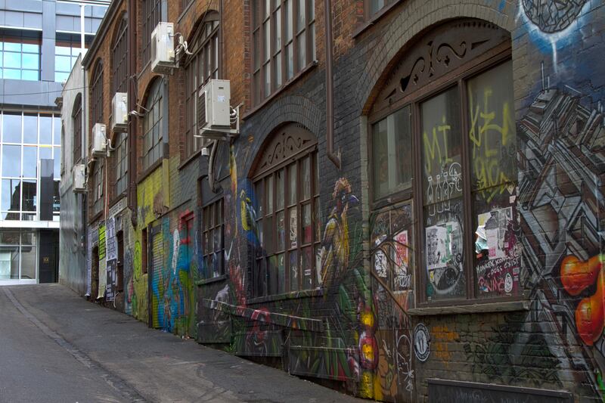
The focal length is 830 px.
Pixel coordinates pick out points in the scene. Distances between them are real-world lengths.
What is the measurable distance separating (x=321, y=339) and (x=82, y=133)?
2339cm

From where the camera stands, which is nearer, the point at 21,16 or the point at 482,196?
the point at 482,196

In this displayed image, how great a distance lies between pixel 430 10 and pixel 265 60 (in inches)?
220

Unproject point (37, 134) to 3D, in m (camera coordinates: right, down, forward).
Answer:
(-14.39, -3.61, 45.06)

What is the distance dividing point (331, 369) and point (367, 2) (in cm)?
479

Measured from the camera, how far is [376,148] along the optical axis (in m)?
10.3

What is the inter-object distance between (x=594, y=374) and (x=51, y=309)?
70.6 feet

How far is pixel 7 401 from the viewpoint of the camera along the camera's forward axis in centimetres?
1016

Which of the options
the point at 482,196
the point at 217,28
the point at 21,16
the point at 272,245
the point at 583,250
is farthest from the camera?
the point at 21,16

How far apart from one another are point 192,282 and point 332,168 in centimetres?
749

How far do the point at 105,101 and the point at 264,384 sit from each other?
18.5 metres

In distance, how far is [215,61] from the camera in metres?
16.7

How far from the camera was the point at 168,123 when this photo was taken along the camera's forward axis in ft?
65.3

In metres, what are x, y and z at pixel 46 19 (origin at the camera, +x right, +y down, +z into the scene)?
(-14.01, -9.97, 45.44)

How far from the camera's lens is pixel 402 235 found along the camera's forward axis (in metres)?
9.53

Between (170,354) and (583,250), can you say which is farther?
(170,354)

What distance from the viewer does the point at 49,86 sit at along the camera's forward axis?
44.5 metres

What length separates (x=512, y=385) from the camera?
24.3 ft

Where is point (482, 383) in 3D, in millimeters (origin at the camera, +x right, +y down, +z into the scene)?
(1693, 1718, 7828)

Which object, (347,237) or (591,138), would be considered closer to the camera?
(591,138)

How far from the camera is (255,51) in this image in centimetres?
1453

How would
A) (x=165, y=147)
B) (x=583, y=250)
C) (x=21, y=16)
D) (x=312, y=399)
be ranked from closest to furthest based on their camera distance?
(x=583, y=250) → (x=312, y=399) → (x=165, y=147) → (x=21, y=16)

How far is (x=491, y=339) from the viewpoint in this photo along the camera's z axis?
25.4 feet
